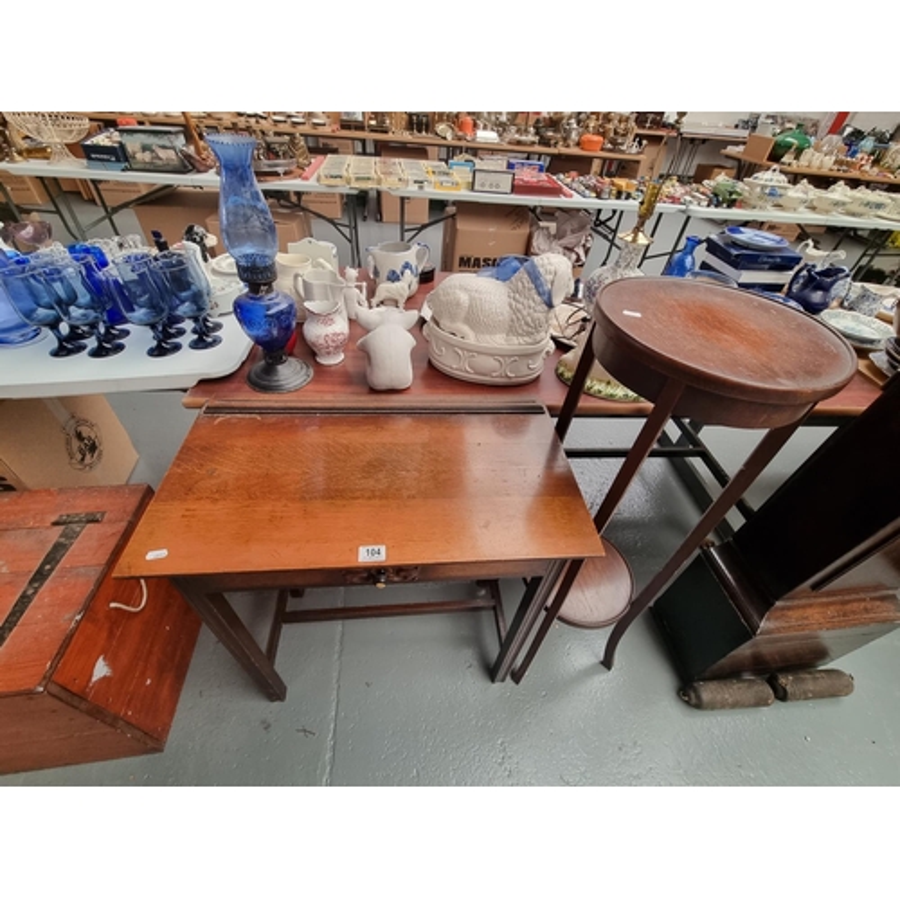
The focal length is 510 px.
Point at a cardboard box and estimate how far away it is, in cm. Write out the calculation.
Location: (283, 227)
Endpoints: (209, 231), (310, 225)
Size in the image = sqrt((310 - 209)^2 + (231 - 225)^2) = 101 px
Physical size: about 38.8 cm
Depth = focal length * physical size / size in the image = 510 * 38.8 / 101 = 195.9 cm
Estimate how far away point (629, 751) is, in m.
0.877
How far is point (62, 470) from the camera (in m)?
1.044
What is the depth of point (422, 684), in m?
0.934
